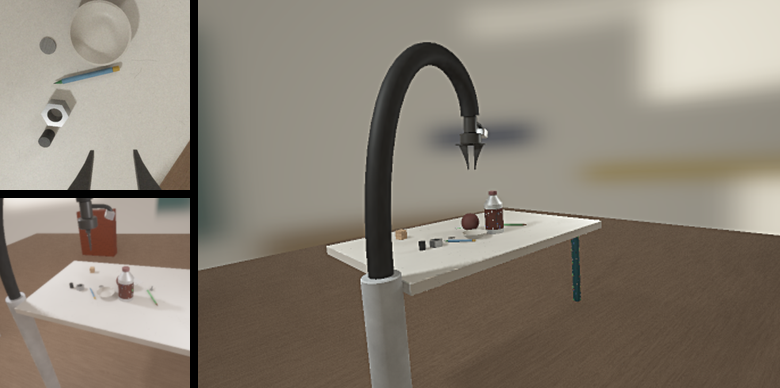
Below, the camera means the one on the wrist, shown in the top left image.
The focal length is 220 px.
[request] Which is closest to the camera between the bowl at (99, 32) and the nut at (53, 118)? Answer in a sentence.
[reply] The bowl is closest.
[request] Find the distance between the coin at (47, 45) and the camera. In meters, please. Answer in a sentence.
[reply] It's about 0.337 m away.
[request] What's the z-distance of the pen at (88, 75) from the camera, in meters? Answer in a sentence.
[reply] The camera is 0.339 m from the pen at (88, 75).
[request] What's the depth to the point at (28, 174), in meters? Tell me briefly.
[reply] 0.431 m or so.
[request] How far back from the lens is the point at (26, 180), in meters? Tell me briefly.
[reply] Roughly 0.437 m from the viewpoint.
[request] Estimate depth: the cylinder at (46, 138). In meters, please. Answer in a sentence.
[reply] The cylinder at (46, 138) sits about 0.366 m away.
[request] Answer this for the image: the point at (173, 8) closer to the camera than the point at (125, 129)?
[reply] Yes
